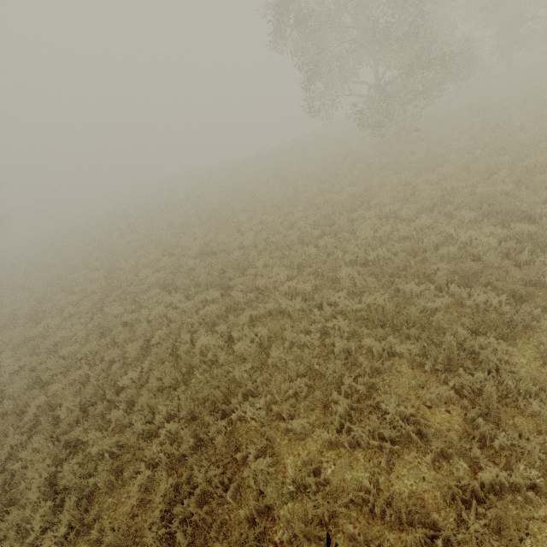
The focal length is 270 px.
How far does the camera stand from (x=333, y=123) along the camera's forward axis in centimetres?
3478

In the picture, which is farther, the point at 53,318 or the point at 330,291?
the point at 53,318

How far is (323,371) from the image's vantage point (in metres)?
5.24

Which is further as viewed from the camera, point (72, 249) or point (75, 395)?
point (72, 249)

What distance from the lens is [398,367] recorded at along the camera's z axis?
5211 millimetres

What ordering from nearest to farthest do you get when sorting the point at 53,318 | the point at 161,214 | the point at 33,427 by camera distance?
1. the point at 33,427
2. the point at 53,318
3. the point at 161,214

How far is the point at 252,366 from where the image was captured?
20.9ft

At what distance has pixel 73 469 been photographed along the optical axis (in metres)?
5.38

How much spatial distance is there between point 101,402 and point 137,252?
1033 centimetres

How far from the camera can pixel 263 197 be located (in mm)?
16406

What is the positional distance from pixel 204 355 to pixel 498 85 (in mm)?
28071

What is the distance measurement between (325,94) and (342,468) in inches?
839

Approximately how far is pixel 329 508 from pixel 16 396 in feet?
31.1

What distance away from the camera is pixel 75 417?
629cm

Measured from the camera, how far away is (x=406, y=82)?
14828mm

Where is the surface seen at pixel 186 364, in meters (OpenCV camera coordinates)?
(-2.13, 2.23, 6.71)

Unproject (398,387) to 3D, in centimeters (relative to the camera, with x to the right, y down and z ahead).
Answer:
(224, 205, 490)

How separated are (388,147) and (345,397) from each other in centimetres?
1563

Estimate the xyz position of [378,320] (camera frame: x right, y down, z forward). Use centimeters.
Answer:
(235, 106, 613)

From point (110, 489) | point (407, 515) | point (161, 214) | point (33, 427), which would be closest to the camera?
point (407, 515)

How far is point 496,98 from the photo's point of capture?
18312 millimetres

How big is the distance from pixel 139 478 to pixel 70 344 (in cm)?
706
